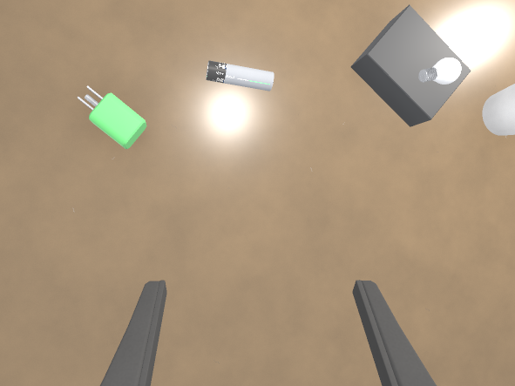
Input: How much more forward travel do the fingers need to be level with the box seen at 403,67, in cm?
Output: Around 28.1 cm forward.
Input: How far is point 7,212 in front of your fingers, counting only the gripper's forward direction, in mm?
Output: Around 174 mm to go.
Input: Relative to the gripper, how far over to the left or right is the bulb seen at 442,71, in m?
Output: Around 0.188 m to the right.
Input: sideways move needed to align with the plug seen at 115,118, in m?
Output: From here, 0.115 m to the left.
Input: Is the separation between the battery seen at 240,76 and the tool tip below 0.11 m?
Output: no
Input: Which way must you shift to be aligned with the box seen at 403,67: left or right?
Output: From what I can see, right.
